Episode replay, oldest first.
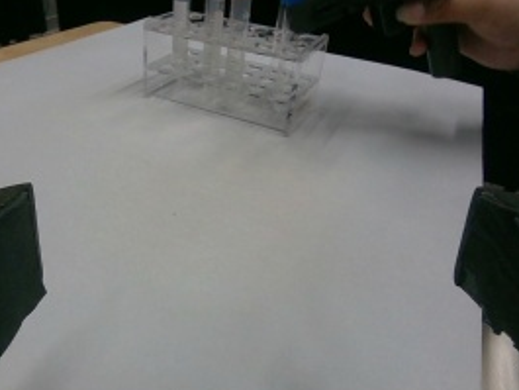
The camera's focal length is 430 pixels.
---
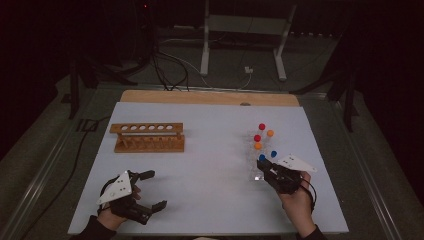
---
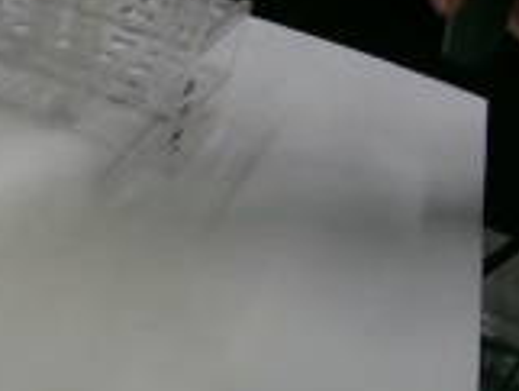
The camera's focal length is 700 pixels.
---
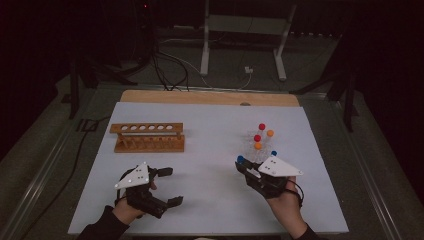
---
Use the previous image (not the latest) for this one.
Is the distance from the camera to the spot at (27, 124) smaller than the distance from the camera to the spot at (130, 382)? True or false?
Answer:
False.
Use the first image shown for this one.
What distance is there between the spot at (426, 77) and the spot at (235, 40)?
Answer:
That's roughly 12.4 inches.
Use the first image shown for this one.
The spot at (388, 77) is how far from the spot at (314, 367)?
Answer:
Approximately 17.7 inches.
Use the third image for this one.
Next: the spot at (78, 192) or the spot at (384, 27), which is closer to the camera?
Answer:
The spot at (78, 192) is closer.
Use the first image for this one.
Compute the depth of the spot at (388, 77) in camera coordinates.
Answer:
Approximately 22.0 inches.
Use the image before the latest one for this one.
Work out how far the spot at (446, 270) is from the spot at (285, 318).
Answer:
roughly 4.1 inches
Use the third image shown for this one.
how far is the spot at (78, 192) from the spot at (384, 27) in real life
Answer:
Around 27.0 inches, point to point.
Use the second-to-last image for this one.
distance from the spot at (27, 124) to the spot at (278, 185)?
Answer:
Close to 5.4 inches.
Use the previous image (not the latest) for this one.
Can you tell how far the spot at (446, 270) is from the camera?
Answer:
Depth: 14.0 inches.
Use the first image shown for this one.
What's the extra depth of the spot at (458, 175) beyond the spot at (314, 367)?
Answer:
6.6 inches more distance.
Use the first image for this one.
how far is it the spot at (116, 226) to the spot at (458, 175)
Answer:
It's about 10.7 inches.
